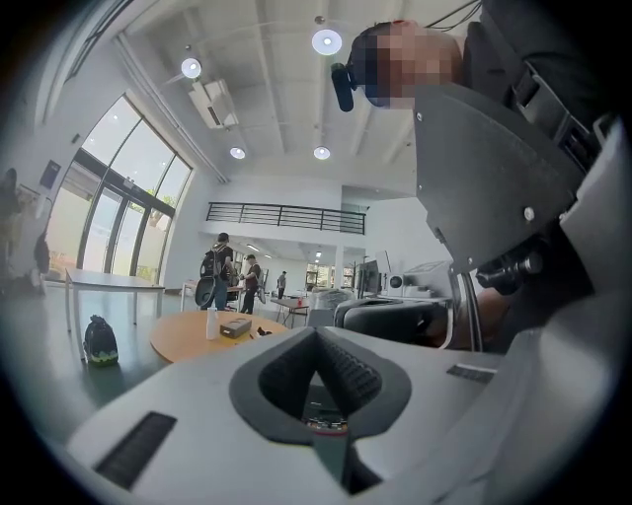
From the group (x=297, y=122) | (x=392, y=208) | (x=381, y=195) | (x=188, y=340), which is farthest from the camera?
(x=381, y=195)

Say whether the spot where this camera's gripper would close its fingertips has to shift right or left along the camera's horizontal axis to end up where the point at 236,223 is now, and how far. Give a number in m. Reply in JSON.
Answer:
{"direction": "left", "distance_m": 3.371}

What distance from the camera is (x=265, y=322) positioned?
4.812 feet

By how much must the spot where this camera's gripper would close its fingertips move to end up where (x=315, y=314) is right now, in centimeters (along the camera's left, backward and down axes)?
(0.7, -128.3, 59.7)

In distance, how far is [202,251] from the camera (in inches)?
238.19

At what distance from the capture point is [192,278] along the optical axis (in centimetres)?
543.3

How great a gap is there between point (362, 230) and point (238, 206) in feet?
18.25

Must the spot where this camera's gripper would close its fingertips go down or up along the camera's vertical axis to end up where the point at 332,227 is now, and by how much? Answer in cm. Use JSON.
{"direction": "up", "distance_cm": 92.9}

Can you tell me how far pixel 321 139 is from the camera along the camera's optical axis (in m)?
5.53

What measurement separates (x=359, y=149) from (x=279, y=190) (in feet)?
13.88

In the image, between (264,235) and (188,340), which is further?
(264,235)

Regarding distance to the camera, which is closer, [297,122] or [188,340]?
[188,340]

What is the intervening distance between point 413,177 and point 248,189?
8165 millimetres

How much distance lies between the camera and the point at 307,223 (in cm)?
603.9

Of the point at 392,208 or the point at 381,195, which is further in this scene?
the point at 381,195

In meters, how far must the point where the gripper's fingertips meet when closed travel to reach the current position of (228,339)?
1.20

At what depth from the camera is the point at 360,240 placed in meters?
5.67

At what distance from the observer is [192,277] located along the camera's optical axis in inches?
213.77

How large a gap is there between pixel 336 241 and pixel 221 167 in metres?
6.54

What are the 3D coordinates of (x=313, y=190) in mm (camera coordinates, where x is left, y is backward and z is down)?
(82, -6326, -2563)

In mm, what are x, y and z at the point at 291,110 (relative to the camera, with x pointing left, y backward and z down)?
(904, -4452, -5301)

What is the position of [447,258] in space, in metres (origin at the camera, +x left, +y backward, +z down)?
(-2.003, -1.807, 0.159)

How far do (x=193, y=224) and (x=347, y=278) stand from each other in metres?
8.38

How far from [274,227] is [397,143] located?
6340mm

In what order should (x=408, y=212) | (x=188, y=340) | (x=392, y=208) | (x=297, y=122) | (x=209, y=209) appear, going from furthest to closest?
(x=209, y=209) → (x=297, y=122) → (x=392, y=208) → (x=408, y=212) → (x=188, y=340)

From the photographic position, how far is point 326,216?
6.11 metres

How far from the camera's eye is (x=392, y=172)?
21.071ft
